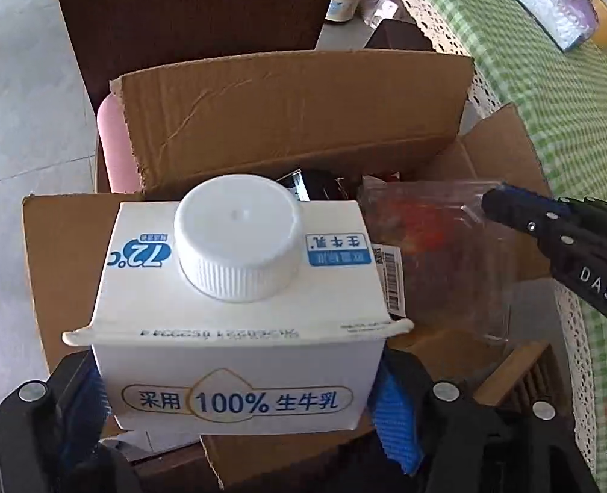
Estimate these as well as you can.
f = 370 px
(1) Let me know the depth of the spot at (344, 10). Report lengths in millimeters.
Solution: 1244 mm or so.
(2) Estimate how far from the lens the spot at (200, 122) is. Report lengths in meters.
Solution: The camera is 0.226 m from the spot at (200, 122).
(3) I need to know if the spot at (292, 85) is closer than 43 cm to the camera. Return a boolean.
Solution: True
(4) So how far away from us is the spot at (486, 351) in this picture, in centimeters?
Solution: Depth: 34.0 cm.
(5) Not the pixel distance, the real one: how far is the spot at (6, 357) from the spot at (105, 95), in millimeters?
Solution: The distance is about 724 mm.
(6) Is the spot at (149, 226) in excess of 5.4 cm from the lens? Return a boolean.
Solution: True
